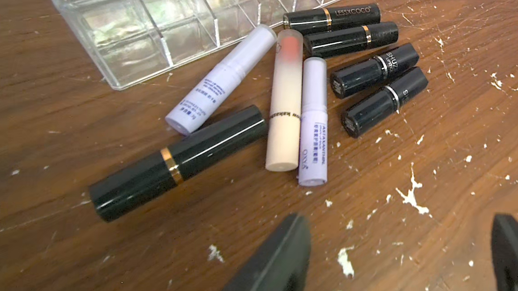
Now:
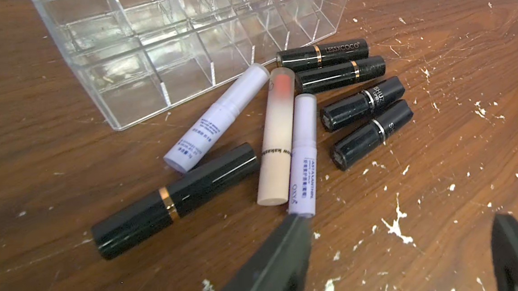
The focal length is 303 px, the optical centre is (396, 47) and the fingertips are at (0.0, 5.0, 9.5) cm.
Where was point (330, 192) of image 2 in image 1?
[341, 160]
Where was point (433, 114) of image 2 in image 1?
[448, 84]
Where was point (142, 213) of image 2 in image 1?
[143, 174]
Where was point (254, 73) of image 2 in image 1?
[261, 35]
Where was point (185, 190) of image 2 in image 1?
[188, 152]
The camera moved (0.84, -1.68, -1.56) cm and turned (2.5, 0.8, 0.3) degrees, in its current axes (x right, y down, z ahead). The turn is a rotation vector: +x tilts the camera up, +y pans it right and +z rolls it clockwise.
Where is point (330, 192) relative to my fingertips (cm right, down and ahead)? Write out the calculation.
Same point in image 1: (341, 160)
Lens distortion: small, but non-square pixels can throw off triangulation
Depth ≈ 22.0 cm
Right of the camera ≈ -4.8 cm
Down from the camera ≈ 9.8 cm
Offset = (right, down, depth) - fingertips = (-4.8, 9.8, 22.0) - (0.0, 5.0, 9.5) = (-4.8, 4.8, 12.5) cm
Would closing now pinch that exact spot? no
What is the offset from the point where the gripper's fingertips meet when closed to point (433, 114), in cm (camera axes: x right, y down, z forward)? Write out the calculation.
Same point in image 1: (448, 84)
Lens distortion: small, but non-square pixels can throw off triangulation
Depth ≈ 29.6 cm
Right of the camera ≈ 3.6 cm
Down from the camera ≈ 6.1 cm
Offset = (right, down, depth) - fingertips = (3.6, 6.1, 29.6) - (0.0, 5.0, 9.5) = (3.6, 1.1, 20.1) cm
Would closing now pinch that exact spot? no
